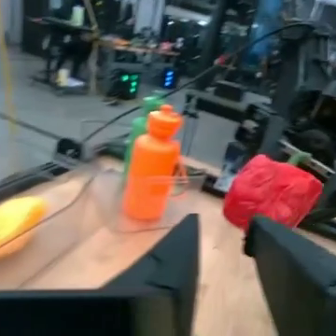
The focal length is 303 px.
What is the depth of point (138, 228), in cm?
50.0
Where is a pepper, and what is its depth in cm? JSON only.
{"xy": [272, 191], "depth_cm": 27.2}
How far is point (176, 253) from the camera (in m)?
0.074
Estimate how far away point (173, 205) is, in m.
0.519
